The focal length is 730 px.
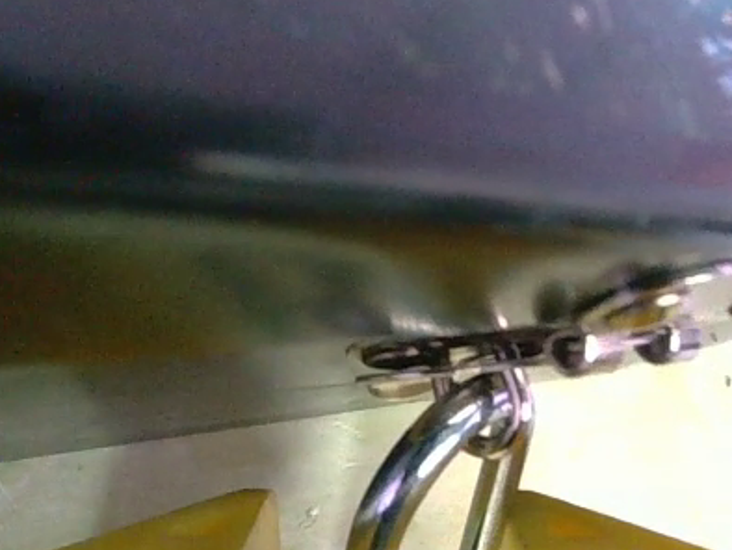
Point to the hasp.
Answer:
[599,339]

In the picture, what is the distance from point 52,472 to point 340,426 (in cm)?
4.5

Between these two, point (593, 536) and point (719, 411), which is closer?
point (593, 536)

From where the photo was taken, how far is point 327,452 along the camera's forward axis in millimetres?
118

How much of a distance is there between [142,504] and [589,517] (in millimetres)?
57

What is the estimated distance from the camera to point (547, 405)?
0.154 meters

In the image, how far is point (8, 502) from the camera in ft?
0.290

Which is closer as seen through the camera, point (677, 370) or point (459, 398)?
point (459, 398)

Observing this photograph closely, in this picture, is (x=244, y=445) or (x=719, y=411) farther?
(x=719, y=411)

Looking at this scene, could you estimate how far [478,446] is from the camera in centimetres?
6.2

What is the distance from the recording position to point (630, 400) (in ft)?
0.567

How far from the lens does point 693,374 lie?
0.639 feet

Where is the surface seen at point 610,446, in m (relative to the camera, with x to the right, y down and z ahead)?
(0.054, 0.038, 0.163)

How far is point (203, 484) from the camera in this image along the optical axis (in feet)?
0.340

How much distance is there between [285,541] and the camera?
10.8cm

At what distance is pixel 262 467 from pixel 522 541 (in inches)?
1.79

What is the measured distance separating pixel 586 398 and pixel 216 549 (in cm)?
10.9

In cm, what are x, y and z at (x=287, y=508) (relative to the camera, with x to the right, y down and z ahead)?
(-1.2, 3.5, 11.0)
